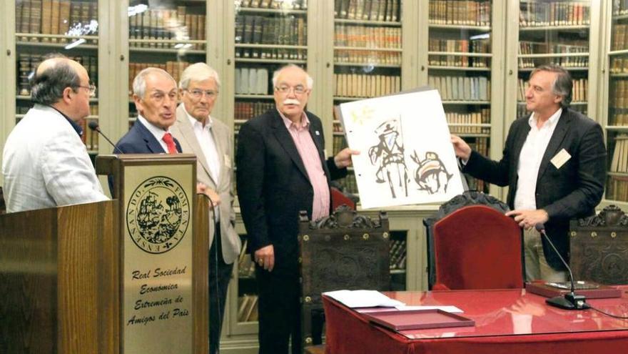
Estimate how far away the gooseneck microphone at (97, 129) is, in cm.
256.8
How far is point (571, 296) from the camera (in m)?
2.943
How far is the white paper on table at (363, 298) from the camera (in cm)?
291.2
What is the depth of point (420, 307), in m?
2.822
